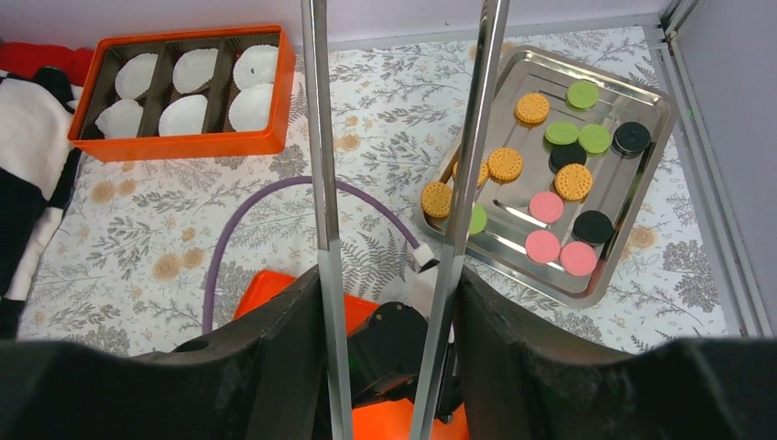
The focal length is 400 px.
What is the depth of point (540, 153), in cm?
56.5
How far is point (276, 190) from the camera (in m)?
0.586
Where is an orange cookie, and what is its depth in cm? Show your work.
Location: (573, 182)
Opposite edges: (560, 195), (586, 169)
Size in the image = sqrt((586 - 560)**2 + (195 - 169)**2) = 37 px
Real size ~ 4.8 cm
Distance = focal length * real size / size in the image = 400 * 4.8 / 37 = 51.9 cm
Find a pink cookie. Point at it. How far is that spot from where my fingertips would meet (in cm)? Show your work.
Where the fingertips would meet: pixel (390, 273), depth ~ 14.9 cm
Pink cookie: pixel (543, 247), depth ~ 51.2 cm
Ahead = object depth - fingertip depth = 51.2 - 14.9 = 36.3 cm
Right of the fingertips ~ 19.7 cm
Down from the fingertips ~ 1.2 cm
Distance = sqrt(ahead**2 + right**2 + down**2) = sqrt(36.3**2 + 19.7**2 + 1.2**2) = 41.3 cm
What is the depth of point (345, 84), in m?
0.640
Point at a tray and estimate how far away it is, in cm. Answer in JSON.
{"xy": [538, 71], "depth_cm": 61.2}
